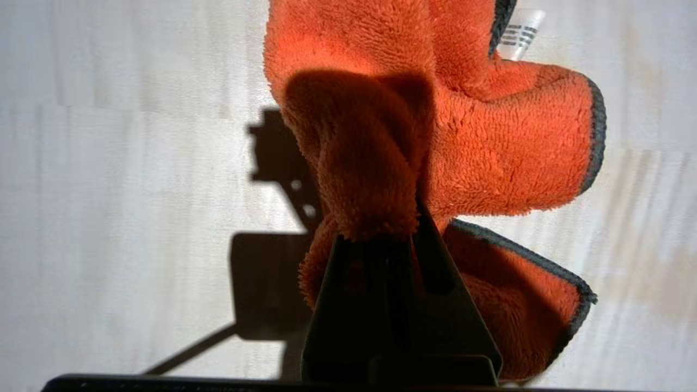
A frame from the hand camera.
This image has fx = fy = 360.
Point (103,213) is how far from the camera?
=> About 152 mm
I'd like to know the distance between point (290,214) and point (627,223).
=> About 154 mm
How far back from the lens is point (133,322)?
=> About 162 mm
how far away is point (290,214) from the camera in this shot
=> About 155 mm
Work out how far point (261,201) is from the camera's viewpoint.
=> About 154 mm
